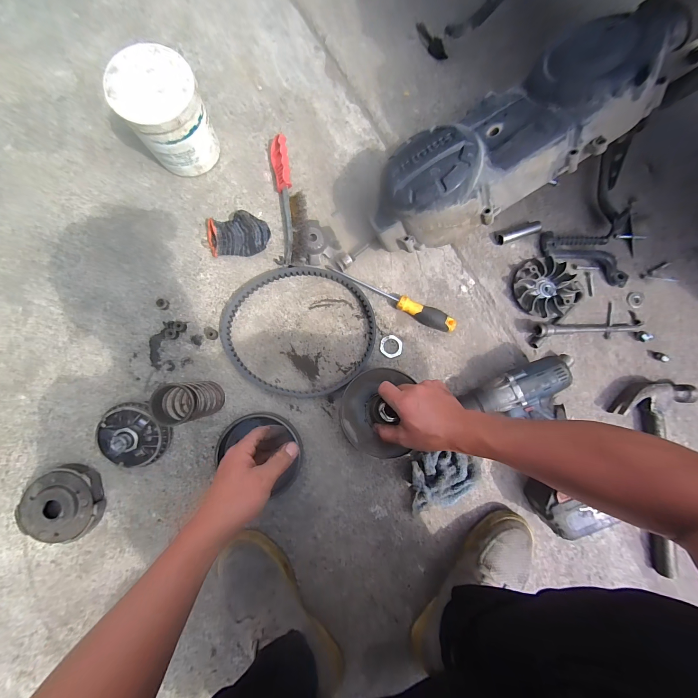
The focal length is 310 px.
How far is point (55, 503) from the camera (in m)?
0.466
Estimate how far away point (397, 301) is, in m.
0.526
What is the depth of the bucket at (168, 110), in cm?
50.2
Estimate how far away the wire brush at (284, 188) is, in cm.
54.6
